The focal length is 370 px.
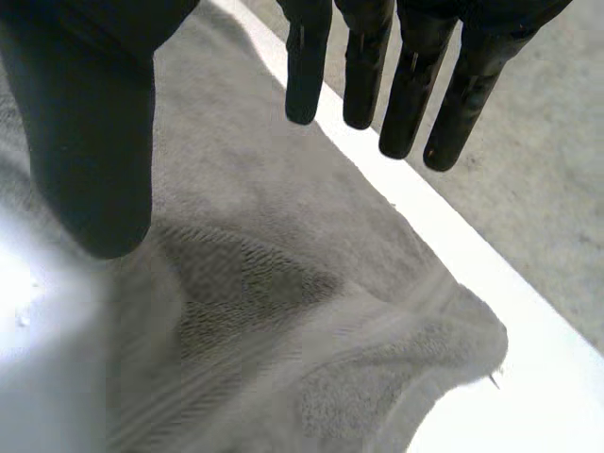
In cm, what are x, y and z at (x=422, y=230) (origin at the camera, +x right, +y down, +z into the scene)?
(17.8, 1.1, 53.4)

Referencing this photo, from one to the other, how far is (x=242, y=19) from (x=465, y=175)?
488 mm

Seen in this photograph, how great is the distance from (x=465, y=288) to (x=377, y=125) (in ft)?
1.080

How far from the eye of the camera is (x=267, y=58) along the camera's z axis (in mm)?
626

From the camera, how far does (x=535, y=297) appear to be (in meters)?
0.585

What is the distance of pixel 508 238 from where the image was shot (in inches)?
23.94

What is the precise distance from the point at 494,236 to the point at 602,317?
0.631ft

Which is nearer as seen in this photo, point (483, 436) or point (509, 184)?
point (483, 436)

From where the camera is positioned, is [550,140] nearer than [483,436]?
No

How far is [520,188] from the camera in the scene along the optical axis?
0.582 metres

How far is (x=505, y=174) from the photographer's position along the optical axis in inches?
23.17

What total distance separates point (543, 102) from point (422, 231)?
0.866ft

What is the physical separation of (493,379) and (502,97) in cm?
41.0

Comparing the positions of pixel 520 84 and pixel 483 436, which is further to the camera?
pixel 520 84

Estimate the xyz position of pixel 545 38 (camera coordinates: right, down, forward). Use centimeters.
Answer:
(35.1, -26.3, 52.3)

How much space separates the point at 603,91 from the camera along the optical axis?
505 mm

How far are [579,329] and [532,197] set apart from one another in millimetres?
223

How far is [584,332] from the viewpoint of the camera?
1.905 ft

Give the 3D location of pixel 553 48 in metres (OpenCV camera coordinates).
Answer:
(0.361, -0.248, 0.522)

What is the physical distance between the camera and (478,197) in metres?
0.617

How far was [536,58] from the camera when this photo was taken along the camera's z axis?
0.534m
